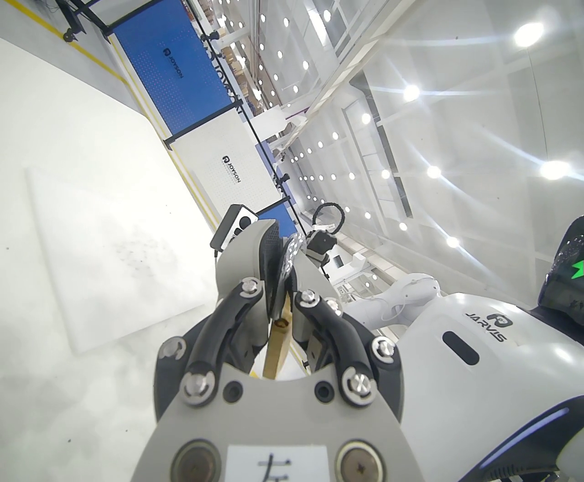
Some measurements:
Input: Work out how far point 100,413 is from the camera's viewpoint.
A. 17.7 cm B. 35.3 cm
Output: A. 17.7 cm
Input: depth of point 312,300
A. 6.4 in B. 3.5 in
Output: B. 3.5 in
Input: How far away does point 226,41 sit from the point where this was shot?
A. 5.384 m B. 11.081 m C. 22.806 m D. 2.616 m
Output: A. 5.384 m
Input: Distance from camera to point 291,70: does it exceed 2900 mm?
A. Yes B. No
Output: A. Yes
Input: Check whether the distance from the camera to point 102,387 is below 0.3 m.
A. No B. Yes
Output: B. Yes
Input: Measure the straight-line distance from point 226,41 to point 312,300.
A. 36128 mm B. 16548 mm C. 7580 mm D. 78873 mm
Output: C. 7580 mm
